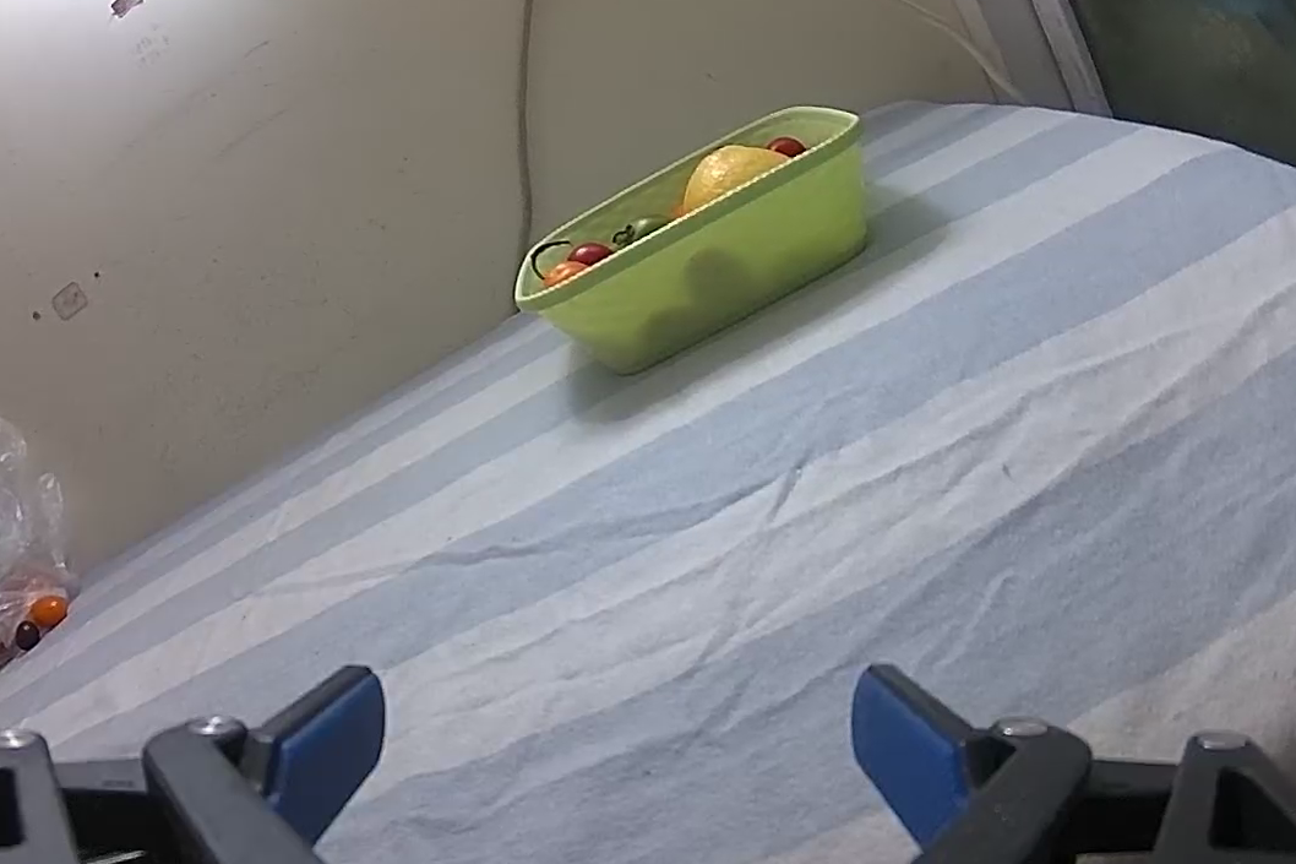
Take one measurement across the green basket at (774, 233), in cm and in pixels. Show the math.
Physical size: about 15.2 cm
Edge pixels: (553, 324), (861, 158)
Apparent size = sqrt((861 - 553)^2 + (324 - 158)^2) = 350 px
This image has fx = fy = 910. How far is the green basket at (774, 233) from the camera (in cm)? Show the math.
Depth = focal length * physical size / apparent size = 910 * 15.2 / 350 = 39.5 cm
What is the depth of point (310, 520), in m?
0.50
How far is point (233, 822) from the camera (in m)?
0.07
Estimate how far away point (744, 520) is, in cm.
27.2
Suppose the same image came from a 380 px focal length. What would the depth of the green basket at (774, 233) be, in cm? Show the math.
Depth = focal length * physical size / apparent size = 380 * 15.2 / 350 = 16.5 cm
